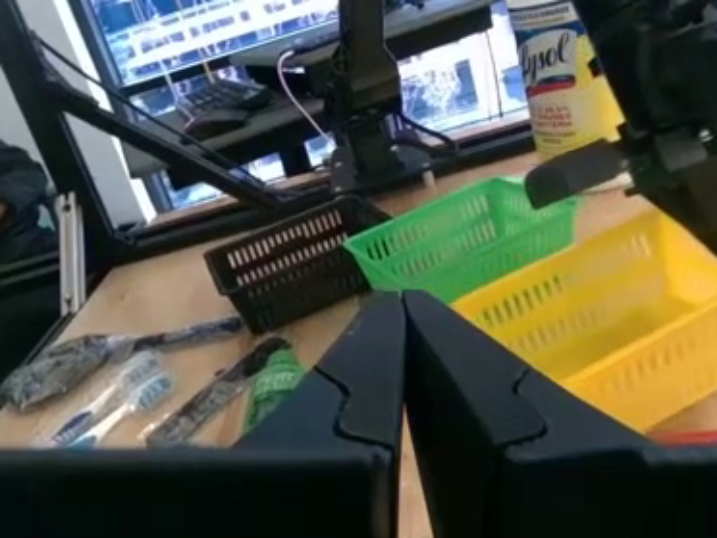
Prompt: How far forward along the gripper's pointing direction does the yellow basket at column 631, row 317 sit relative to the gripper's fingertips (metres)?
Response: 0.244 m

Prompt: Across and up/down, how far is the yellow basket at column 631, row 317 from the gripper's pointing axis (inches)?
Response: right: 6.4 in and down: 5.7 in

